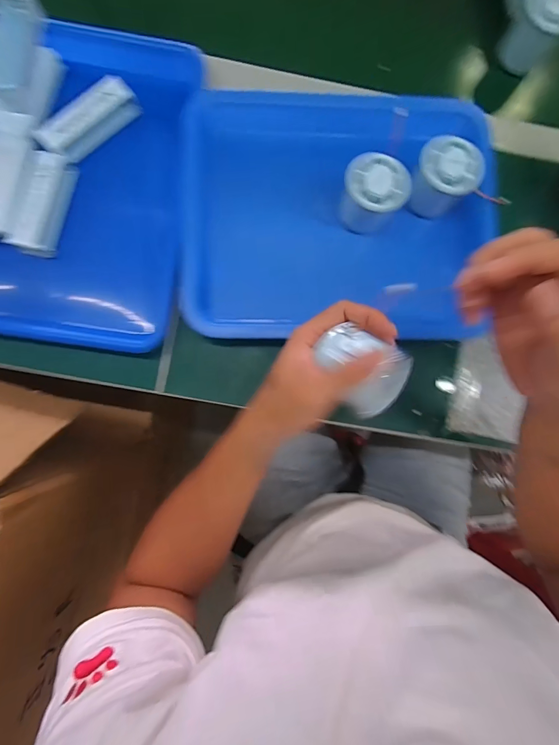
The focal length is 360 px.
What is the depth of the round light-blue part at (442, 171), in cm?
37.9
